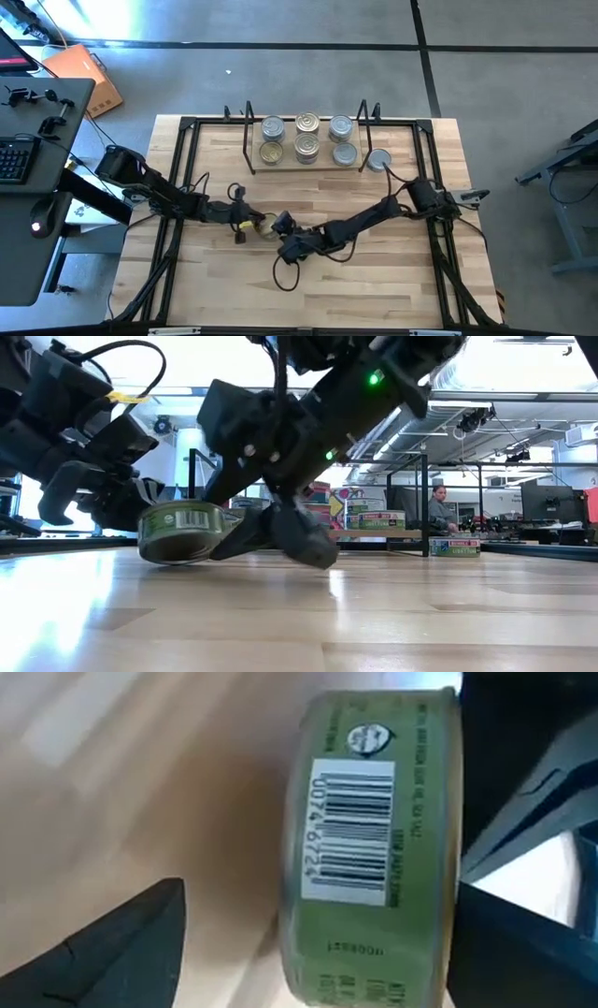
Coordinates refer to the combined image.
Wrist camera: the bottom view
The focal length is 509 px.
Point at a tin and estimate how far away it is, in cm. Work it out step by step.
Position in the image: (371, 856)
Edge pixels: (283, 851), (457, 858)
Apparent size = sqrt((457 - 283)^2 + (858 - 851)^2) = 174 px
True size: about 3.1 cm
Distance from the camera = focal length * true size / apparent size = 509 * 3.1 / 174 = 9.1 cm
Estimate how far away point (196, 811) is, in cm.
12.7
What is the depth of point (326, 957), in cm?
9.5
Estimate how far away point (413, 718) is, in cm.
9.8
